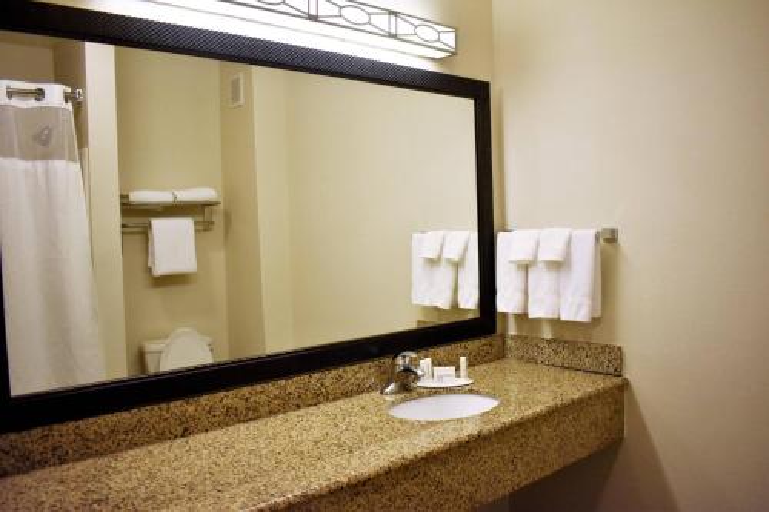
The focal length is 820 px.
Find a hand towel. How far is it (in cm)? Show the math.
Pixel: (582, 279)
Edge pixels: (577, 320), (585, 229)
Apparent size = sqrt((585 - 577)**2 + (320 - 229)**2) = 91 px
Actual size ~ 34.7 cm
Depth = focal length * actual size / apparent size = 820 * 34.7 / 91 = 312.7 cm
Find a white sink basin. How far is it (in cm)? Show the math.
Pixel: (443, 406)
Edge pixels: (389, 412), (499, 402)
Apparent size = sqrt((499 - 389)**2 + (412 - 402)**2) = 110 px
Actual size ~ 40.3 cm
Depth = focal length * actual size / apparent size = 820 * 40.3 / 110 = 300.4 cm
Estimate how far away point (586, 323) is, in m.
3.230
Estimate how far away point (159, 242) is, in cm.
256.2
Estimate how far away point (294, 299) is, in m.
2.905
